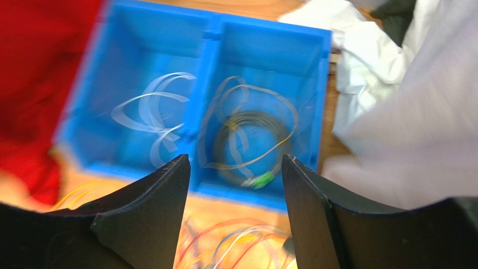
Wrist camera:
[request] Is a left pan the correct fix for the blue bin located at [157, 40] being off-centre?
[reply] yes
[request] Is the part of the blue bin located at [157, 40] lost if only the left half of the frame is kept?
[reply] no
